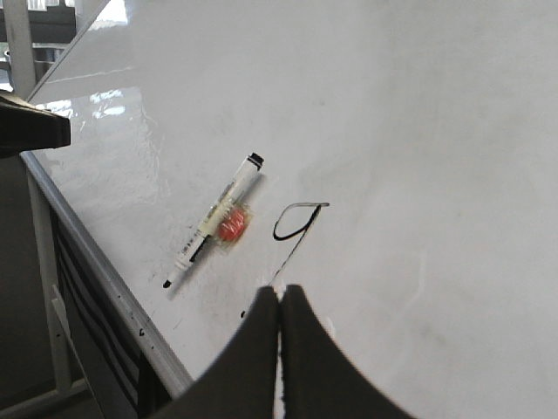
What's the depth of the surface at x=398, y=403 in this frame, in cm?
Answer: 24.2 cm
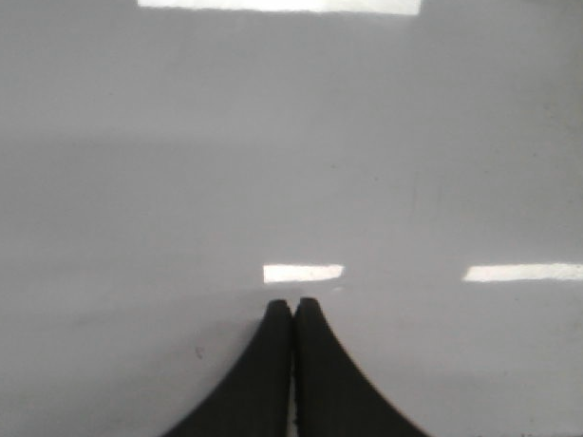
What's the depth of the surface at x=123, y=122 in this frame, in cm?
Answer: 13.3 cm
